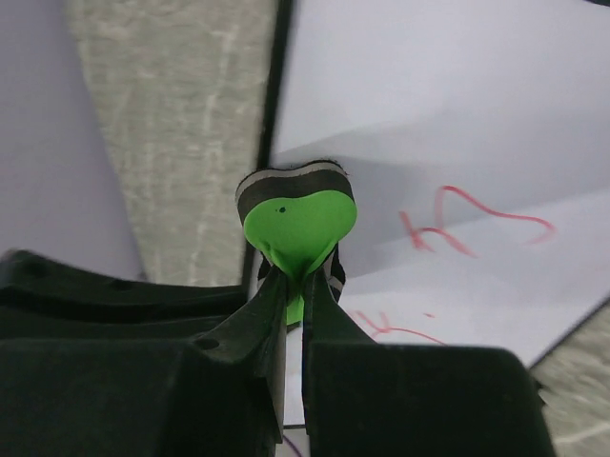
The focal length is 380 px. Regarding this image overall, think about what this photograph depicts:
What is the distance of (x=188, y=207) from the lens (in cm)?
47.3

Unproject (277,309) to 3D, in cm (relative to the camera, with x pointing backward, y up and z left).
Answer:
(-9.7, -2.2, 0.9)

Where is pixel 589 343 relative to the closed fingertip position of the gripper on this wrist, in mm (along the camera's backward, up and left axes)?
(-101, -61, -193)

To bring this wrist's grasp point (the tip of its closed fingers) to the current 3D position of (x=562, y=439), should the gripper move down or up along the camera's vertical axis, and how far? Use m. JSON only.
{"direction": "down", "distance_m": 0.153}

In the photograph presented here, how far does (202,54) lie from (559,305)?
341 millimetres

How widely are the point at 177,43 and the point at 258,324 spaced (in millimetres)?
351

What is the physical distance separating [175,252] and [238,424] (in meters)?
0.529

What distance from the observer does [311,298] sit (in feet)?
0.348

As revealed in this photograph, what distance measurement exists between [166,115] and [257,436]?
411 millimetres

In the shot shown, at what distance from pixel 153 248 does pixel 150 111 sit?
24.0cm

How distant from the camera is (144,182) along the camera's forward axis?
0.510m

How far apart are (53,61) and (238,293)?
1.564 ft

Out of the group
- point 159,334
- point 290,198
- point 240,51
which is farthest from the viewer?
point 240,51

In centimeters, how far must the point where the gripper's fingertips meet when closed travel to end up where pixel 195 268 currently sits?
41.9

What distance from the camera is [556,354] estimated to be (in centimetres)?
26.9

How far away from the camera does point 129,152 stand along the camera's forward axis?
1.638 ft

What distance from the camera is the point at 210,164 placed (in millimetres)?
406

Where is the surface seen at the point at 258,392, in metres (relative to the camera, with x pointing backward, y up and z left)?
(-0.060, -0.027, 0.009)

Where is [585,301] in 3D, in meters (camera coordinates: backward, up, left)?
(-0.206, -0.042, -0.152)

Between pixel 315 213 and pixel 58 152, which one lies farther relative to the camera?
pixel 58 152

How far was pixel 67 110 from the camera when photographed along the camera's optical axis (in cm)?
49.6

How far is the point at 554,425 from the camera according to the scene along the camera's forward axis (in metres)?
0.297

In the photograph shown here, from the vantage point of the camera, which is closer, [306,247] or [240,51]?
[306,247]

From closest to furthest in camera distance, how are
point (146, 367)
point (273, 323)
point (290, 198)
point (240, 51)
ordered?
point (146, 367)
point (273, 323)
point (290, 198)
point (240, 51)

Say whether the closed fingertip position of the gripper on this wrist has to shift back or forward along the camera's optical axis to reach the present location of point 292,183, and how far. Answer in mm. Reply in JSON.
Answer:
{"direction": "back", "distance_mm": 34}

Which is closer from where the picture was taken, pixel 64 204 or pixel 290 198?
pixel 290 198

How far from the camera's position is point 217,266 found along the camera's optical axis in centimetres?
49.7
